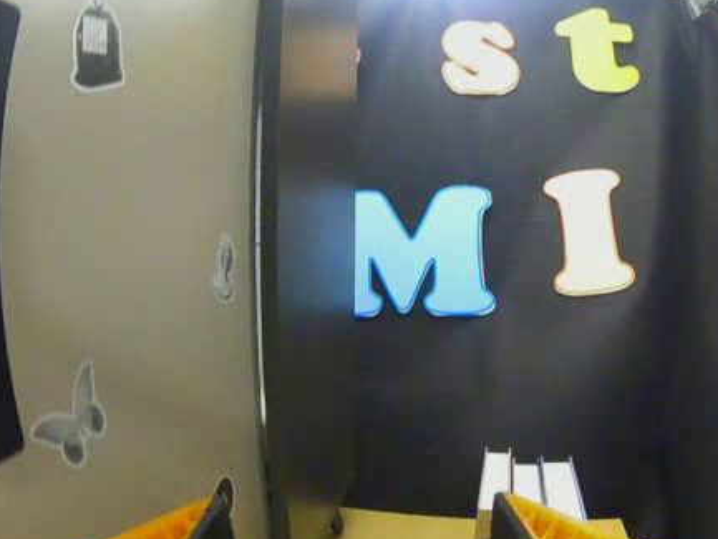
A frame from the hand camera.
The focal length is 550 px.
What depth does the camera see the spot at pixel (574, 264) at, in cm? 95.5 cm
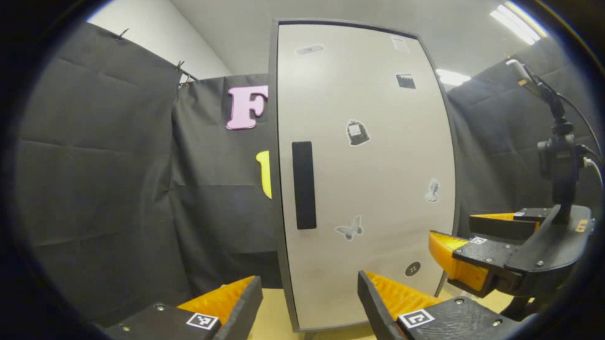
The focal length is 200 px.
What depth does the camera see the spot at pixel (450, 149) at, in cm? 34.4 cm
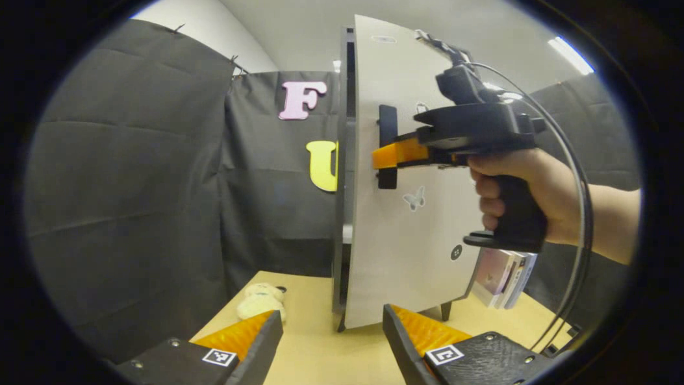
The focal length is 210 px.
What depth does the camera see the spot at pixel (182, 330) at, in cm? 58.2 cm
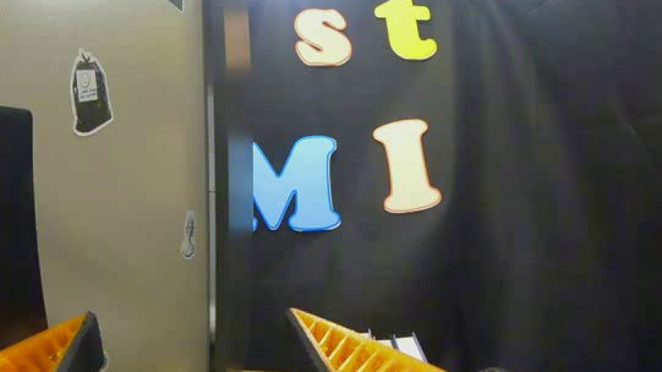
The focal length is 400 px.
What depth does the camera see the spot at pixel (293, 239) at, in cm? 100.2 cm
